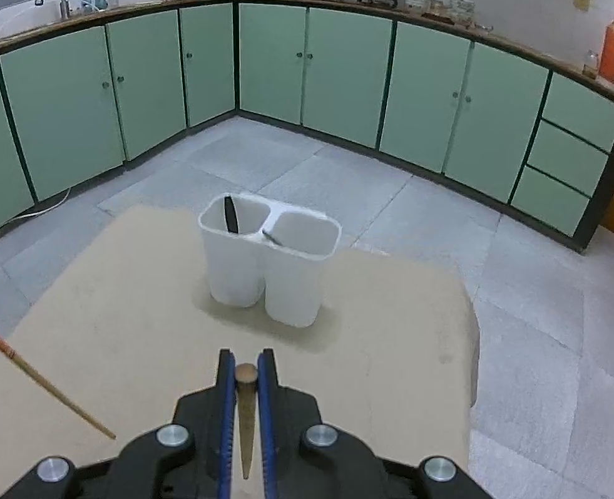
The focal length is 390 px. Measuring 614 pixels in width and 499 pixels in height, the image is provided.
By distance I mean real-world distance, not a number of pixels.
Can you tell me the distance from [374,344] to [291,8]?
188.7 cm

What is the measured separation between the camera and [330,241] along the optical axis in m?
0.425

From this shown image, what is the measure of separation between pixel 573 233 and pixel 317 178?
51.65 inches

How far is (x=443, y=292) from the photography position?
1.776ft

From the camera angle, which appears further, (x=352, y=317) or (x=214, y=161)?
(x=214, y=161)

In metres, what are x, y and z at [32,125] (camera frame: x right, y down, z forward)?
(-1.077, -0.525, 1.197)

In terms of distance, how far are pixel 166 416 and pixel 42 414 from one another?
147mm

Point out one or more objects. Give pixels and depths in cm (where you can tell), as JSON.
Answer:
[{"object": "tan tabletop", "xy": [131, 310], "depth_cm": 45.5}, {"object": "plain wooden chopstick", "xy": [245, 410]}, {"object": "white two-compartment holder", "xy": [269, 260], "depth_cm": 41.2}]

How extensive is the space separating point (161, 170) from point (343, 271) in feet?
4.815

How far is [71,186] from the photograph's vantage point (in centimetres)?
149.0

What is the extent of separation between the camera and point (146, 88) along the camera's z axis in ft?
5.307

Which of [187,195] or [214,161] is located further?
[214,161]

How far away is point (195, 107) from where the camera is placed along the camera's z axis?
1987 mm

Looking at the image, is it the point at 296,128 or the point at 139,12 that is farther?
the point at 296,128

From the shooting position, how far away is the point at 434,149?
70.48 inches

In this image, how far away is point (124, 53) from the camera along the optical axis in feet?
4.648

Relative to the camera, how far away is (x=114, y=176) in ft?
5.494

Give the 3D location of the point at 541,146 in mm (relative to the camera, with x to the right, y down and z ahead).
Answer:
(1075, -465, 1462)
